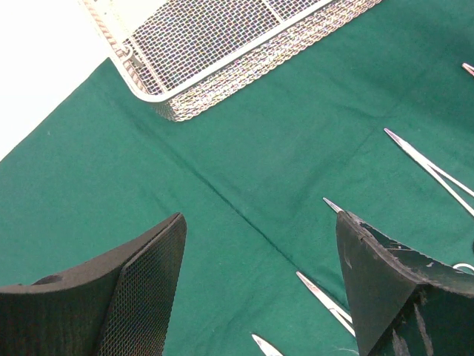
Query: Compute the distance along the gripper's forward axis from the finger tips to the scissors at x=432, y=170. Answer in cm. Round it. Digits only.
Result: 12
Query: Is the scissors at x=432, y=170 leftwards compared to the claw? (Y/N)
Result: N
